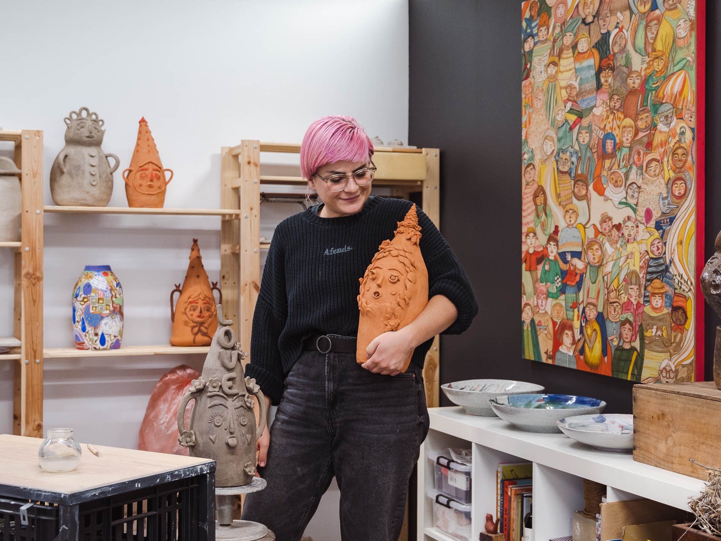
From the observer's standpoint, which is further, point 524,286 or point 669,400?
point 524,286

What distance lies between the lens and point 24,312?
10.5 feet

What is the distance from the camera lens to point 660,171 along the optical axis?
8.08 feet

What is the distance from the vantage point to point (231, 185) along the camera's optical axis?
3670mm

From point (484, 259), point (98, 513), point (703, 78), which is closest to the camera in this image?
point (98, 513)

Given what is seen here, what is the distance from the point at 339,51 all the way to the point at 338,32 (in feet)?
0.28

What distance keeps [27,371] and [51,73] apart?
115cm

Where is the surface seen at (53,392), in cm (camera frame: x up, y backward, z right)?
(-47, -356, -118)

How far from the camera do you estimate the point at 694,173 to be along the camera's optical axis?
7.65ft

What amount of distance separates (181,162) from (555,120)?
1577 millimetres

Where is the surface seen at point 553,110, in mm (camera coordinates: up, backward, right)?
(526, -2950, 636)

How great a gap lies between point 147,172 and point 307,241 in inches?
61.2

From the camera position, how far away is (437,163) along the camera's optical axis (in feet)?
12.2

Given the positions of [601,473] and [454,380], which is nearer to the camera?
[601,473]

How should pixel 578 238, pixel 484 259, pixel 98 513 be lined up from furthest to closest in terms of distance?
pixel 484 259 → pixel 578 238 → pixel 98 513

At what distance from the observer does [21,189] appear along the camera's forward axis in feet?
10.7

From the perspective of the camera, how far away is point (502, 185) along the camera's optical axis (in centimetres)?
332

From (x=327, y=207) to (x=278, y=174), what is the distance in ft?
6.02

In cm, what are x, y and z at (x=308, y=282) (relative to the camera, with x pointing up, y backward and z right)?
(-3, -204, -12)

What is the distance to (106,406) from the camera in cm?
362

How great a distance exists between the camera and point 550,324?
2.97 m

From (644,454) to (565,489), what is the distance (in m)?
0.39

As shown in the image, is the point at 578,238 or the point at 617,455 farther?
the point at 578,238
